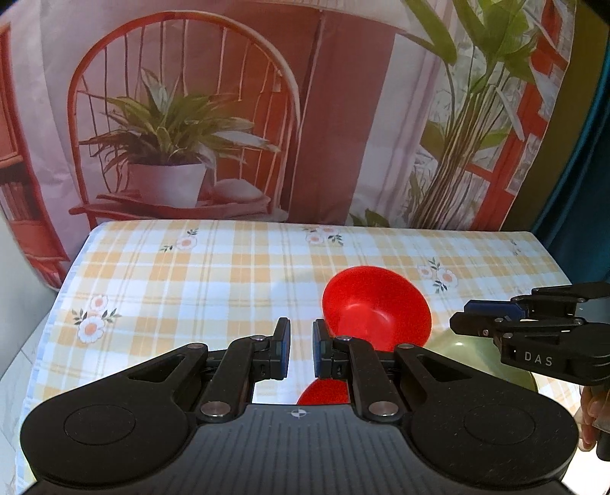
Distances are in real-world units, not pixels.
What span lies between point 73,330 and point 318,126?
1.471ft

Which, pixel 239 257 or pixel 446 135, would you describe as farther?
pixel 446 135

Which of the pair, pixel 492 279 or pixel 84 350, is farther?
pixel 492 279

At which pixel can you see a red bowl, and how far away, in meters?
[376, 308], 0.330 meters

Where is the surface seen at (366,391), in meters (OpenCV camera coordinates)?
(0.017, 0.035, 0.067)

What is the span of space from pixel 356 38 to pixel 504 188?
0.444m

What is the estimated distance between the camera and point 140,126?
373mm

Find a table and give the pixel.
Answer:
(198,282)

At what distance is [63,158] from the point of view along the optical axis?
0.378 meters

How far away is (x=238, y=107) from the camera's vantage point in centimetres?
37.7

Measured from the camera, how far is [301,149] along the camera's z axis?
44.1 centimetres

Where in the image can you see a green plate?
(477, 360)

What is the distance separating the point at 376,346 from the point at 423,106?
14.76 inches

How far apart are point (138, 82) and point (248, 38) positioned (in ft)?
0.580

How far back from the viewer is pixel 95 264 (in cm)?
33.0

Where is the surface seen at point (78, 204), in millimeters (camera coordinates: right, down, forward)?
(-459, -109, 456)

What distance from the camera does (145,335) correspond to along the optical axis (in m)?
0.273

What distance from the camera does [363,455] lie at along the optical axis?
0.147 feet

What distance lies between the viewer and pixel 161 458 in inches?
1.58

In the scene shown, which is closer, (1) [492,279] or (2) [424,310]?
(2) [424,310]
